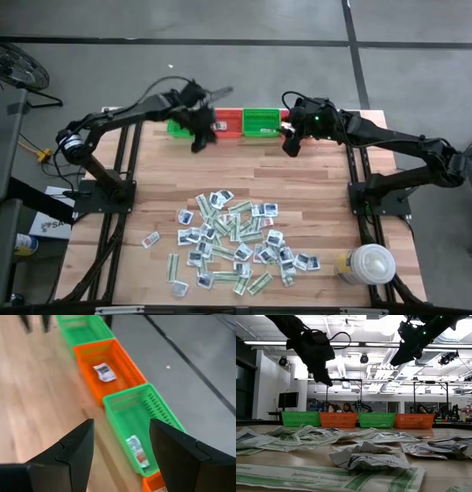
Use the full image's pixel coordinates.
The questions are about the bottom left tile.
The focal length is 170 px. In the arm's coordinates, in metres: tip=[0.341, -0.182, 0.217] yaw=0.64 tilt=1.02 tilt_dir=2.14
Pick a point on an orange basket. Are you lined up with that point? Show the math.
Orange basket: pixel (93, 358)
Where the gripper would land if lowered vertically: (97, 489)
Offset right in the image ~ -0.024 m
Offset up in the image ~ 0.290 m
Image right, in the arm's axes = (cos(yaw), sin(yaw)) = (cos(0.64), sin(0.64)) = (0.802, 0.597)
Image up, in the arm's axes = (-sin(yaw), cos(yaw)) = (-0.597, 0.802)
Move = offset right * image right + offset up * image up = -0.024 * (0.802, 0.597) + 0.290 * (-0.597, 0.802) = (-0.192, 0.218) m
New position = tip + move = (0.341, -0.182) + (-0.192, 0.218) = (0.149, 0.036) m
Length of the move = sqrt((-0.192)**2 + 0.218**2) = 0.290 m
Lined up (within 0.02 m)? 0.290 >= 0.02, so no
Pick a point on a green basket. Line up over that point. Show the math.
Green basket: pixel (127, 414)
Where the gripper would land if lowered vertically: (97, 489)
Offset right in the image ~ 0.059 m
Offset up in the image ~ 0.146 m
Image right, in the arm's axes = (cos(yaw), sin(yaw)) = (cos(0.64), sin(0.64)) = (0.802, 0.597)
Image up, in the arm's axes = (-sin(yaw), cos(yaw)) = (-0.597, 0.802)
Move = offset right * image right + offset up * image up = 0.059 * (0.802, 0.597) + 0.146 * (-0.597, 0.802) = (-0.040, 0.152) m
New position = tip + move = (0.341, -0.182) + (-0.040, 0.152) = (0.301, -0.030) m
Length of the move = sqrt((-0.040)**2 + 0.152**2) = 0.157 m
Lined up before the move (within 0.02 m)? 0.157 >= 0.02, so no
